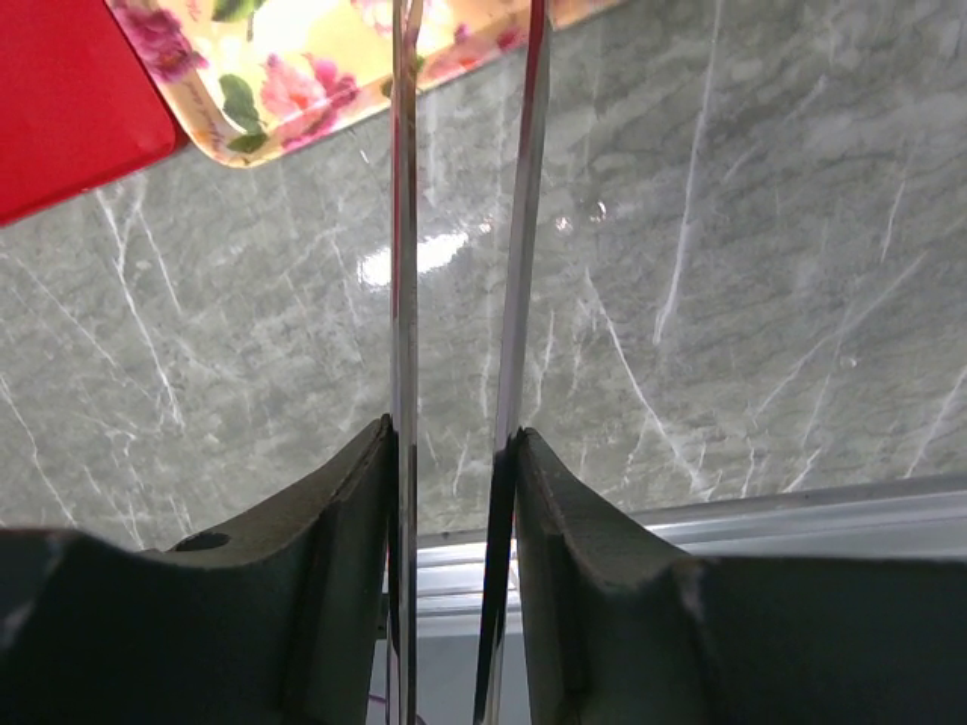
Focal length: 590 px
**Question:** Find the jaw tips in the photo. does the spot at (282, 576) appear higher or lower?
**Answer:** Lower.

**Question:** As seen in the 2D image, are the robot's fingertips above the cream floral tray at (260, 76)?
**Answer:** No.

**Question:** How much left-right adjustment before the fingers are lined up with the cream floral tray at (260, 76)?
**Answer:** 9 centimeters to the left.

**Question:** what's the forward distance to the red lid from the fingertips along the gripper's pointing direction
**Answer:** About 18 centimeters.

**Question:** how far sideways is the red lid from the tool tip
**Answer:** 18 centimeters to the left.

